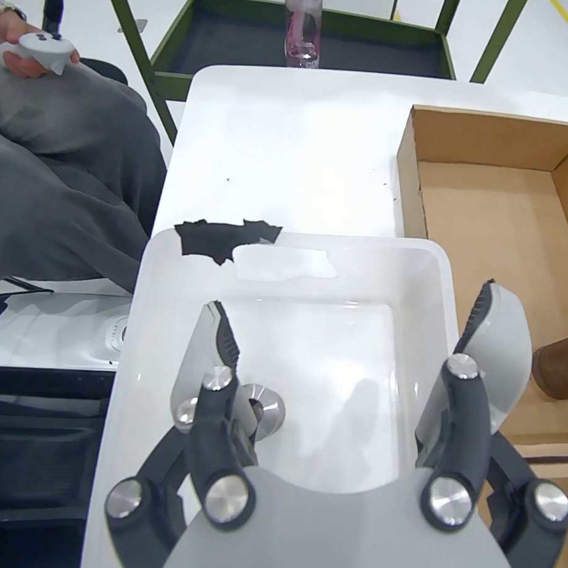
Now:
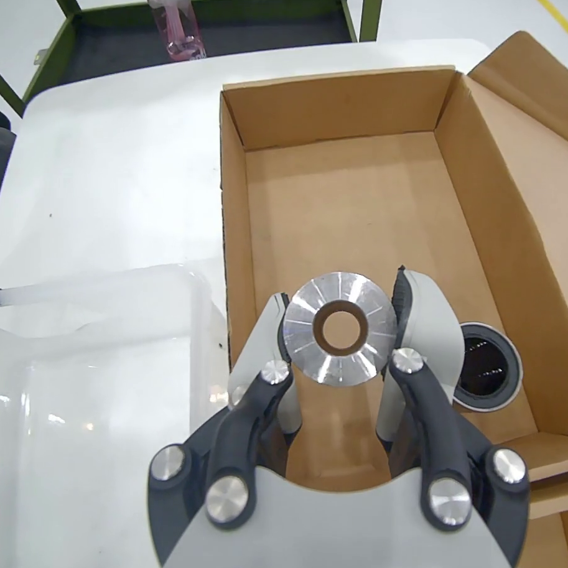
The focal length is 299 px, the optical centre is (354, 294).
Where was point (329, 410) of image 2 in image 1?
hidden
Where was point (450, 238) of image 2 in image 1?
[563, 261]
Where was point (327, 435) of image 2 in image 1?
hidden
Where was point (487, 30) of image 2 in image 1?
[545, 80]
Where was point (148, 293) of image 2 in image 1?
[386, 259]
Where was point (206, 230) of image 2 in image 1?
[368, 218]
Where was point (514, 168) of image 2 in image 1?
out of view
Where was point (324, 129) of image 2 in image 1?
[469, 154]
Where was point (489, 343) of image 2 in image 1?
out of view
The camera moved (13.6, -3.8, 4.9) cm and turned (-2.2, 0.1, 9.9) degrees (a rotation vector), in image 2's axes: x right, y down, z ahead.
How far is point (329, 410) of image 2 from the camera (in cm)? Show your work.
Match in image 1: hidden, so can't triangulate
Depth ~ 22.4 cm
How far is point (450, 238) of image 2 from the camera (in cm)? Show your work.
Match in image 1: (563, 261)
Lens distortion: too large to triangulate
Depth ~ 27.6 cm
